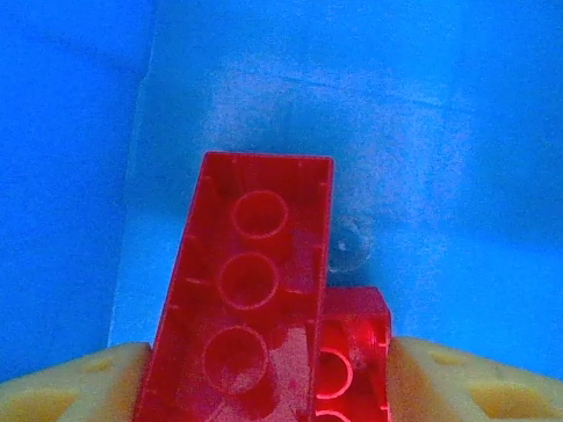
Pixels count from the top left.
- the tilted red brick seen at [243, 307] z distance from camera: 3.4 inches
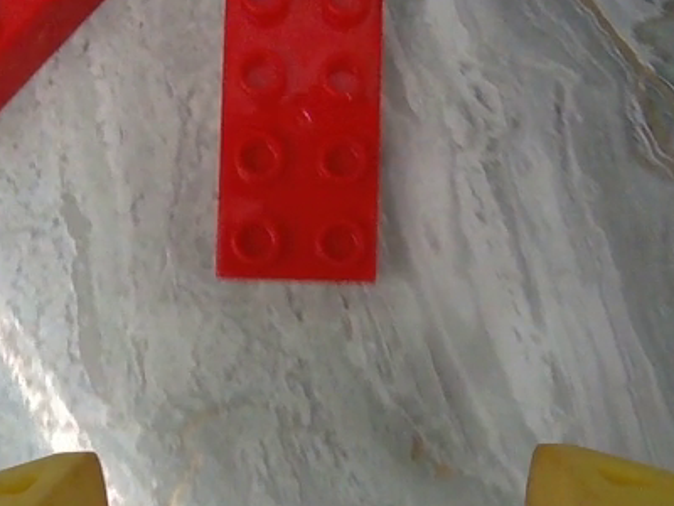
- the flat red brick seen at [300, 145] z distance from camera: 5.1 inches
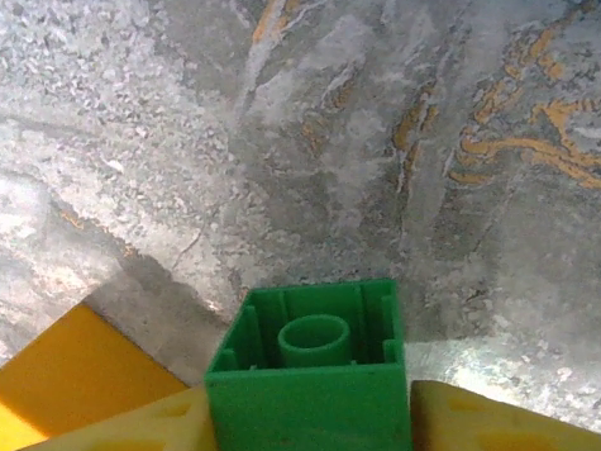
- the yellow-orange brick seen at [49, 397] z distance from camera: 3.6 inches
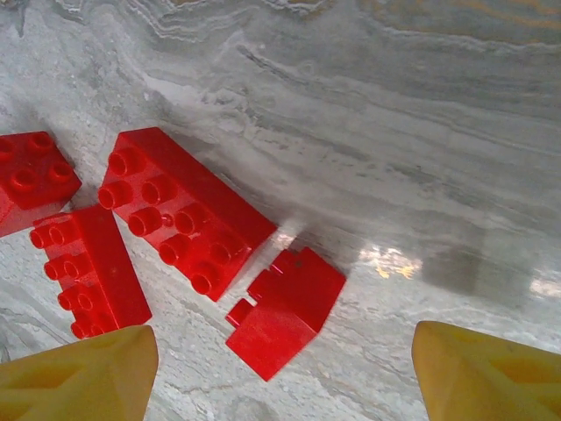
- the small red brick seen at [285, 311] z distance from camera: 3.9 inches
